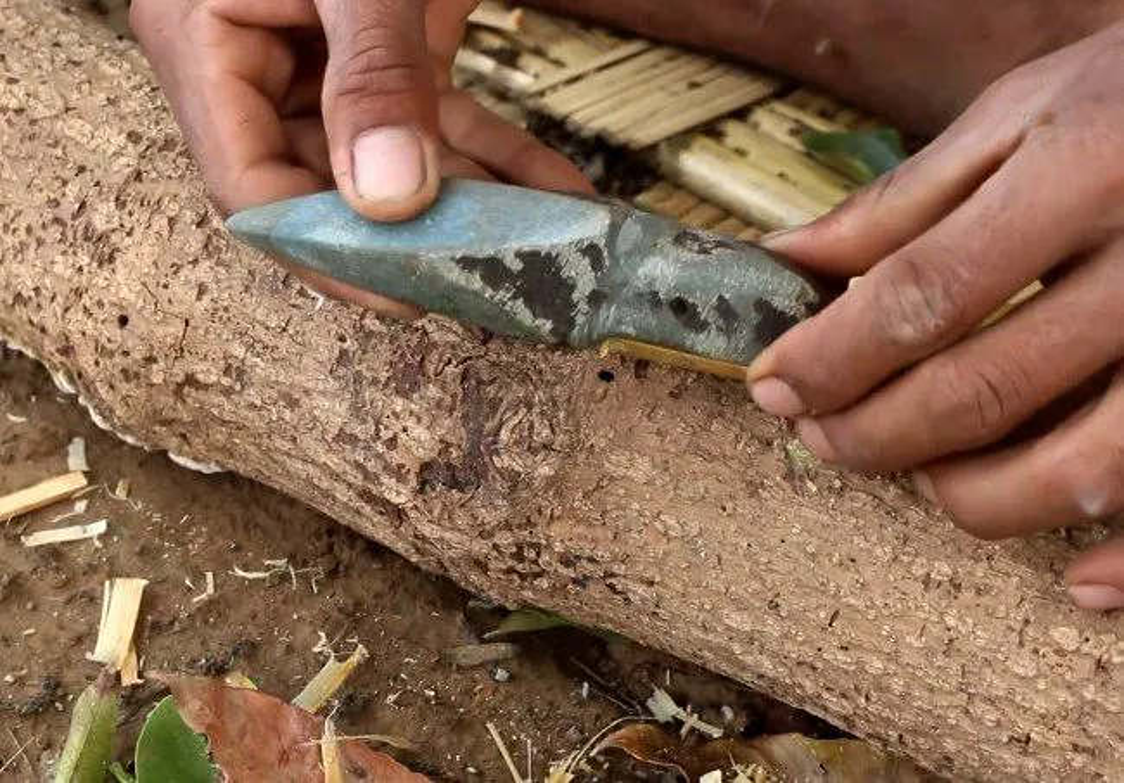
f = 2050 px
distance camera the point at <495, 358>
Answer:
42.8 centimetres.
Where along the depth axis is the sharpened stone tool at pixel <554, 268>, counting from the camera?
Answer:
38.7 centimetres.
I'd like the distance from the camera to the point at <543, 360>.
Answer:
42.6 centimetres.
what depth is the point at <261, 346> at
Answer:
45.1 centimetres.
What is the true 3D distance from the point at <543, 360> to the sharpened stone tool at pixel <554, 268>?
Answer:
4.3 centimetres.
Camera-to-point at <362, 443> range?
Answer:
44.0 centimetres.
